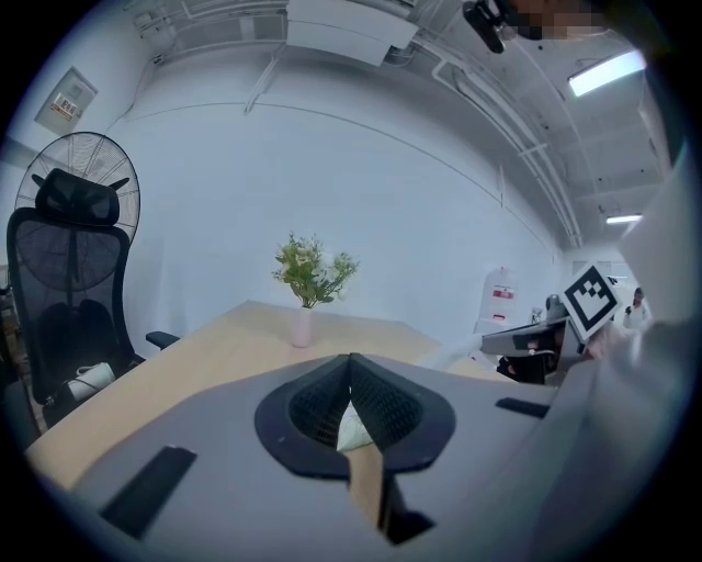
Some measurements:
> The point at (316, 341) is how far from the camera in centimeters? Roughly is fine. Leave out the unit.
54
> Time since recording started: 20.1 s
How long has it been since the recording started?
It has been 20.1 seconds since the recording started.
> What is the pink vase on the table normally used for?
It is normally used for holding flowers.
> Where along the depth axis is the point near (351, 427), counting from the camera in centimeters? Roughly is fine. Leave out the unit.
17
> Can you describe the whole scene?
The view shows a gripper in front of a light wooden table with a vase of flowers on it, against a plain white wall. A black mesh office chair and a large round fan are on the left, and a black-and-white square marker is on the right. Pipes and bright lights run along the ceiling.
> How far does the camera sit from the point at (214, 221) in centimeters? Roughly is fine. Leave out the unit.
79
